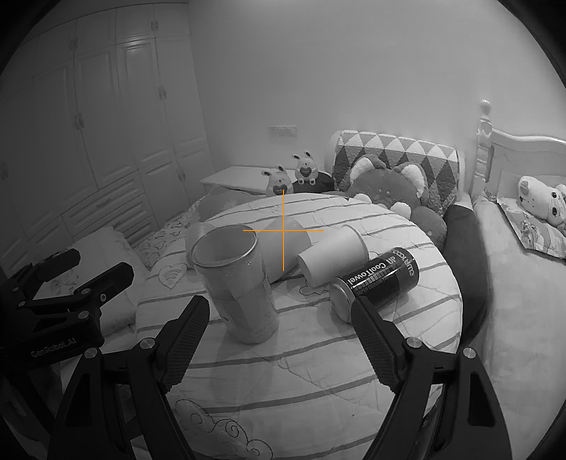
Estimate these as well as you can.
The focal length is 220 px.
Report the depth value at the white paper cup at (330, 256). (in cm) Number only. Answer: 29.0
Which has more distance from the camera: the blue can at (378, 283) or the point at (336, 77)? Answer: point at (336, 77)
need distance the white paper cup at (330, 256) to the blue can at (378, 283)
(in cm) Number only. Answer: 8.0
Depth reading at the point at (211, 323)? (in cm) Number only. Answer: 27.8
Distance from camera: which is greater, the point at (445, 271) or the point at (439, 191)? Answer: point at (439, 191)
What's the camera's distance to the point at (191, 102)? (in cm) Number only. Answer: 165.4
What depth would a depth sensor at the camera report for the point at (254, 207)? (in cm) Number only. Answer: 55.3
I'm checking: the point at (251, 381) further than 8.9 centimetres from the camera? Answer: yes
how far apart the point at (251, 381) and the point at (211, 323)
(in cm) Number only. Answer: 10.6
